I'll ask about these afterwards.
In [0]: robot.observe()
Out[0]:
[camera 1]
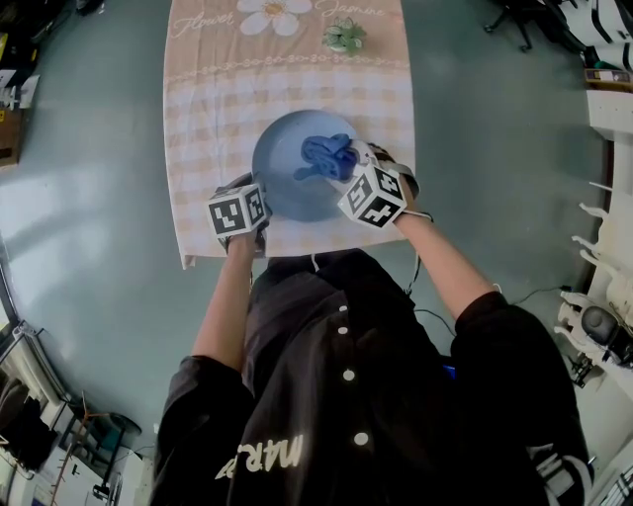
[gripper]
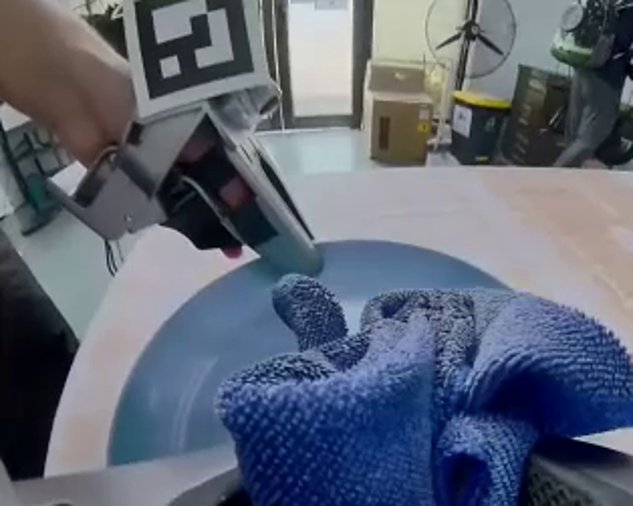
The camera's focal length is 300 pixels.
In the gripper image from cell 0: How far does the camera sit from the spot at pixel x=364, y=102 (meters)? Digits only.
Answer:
2.79
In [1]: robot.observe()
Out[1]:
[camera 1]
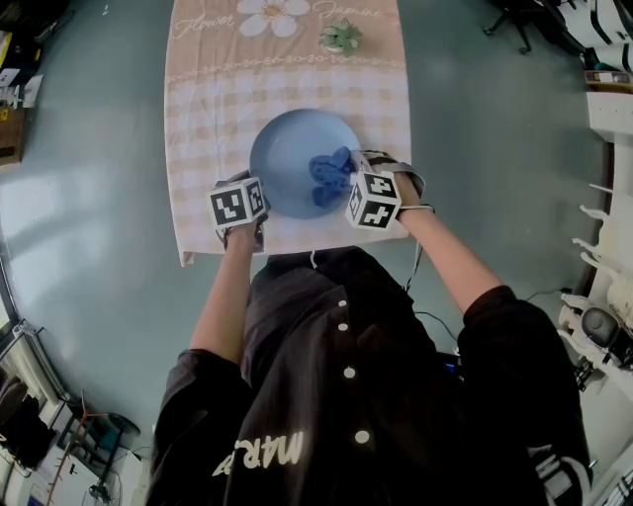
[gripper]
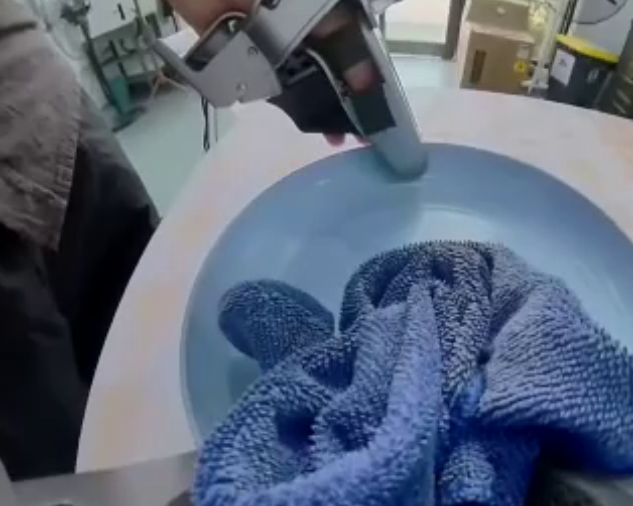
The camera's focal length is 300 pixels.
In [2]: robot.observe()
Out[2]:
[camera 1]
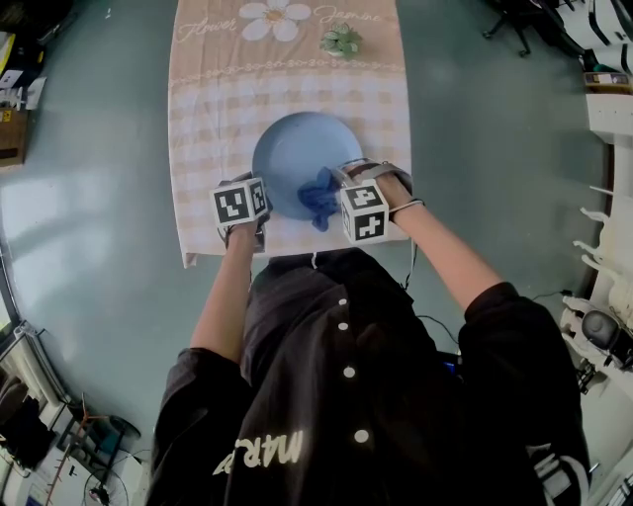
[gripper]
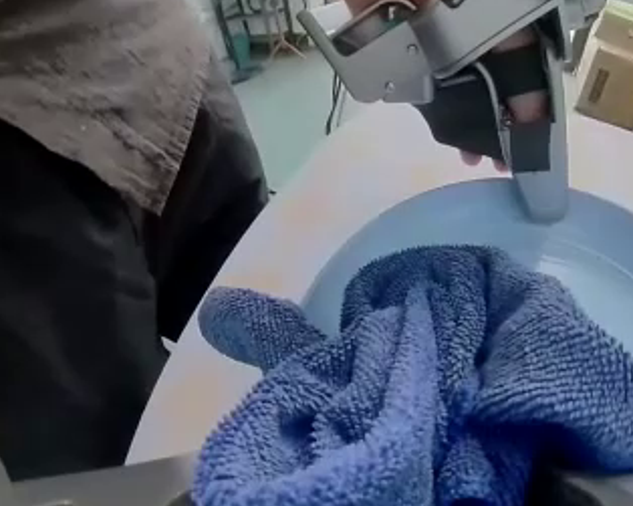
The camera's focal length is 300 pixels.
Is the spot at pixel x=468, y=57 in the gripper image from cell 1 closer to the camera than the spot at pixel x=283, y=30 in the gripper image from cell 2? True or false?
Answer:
True.
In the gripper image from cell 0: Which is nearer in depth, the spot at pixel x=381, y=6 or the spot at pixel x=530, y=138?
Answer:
spot at pixel x=530, y=138
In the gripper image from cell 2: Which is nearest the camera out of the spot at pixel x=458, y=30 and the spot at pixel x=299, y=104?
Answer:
spot at pixel x=458, y=30
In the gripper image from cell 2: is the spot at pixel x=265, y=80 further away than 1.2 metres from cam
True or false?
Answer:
True.
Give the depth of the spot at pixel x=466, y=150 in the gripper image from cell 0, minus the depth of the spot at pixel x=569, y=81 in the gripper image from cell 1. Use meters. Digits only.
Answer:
0.67
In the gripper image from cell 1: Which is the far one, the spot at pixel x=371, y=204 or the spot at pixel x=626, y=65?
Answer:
spot at pixel x=626, y=65
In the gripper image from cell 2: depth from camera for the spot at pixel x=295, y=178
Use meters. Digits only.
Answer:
0.26
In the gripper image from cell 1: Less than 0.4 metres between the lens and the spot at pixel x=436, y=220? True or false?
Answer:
True.
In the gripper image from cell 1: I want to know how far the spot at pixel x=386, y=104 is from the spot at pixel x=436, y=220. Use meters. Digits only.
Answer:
0.08
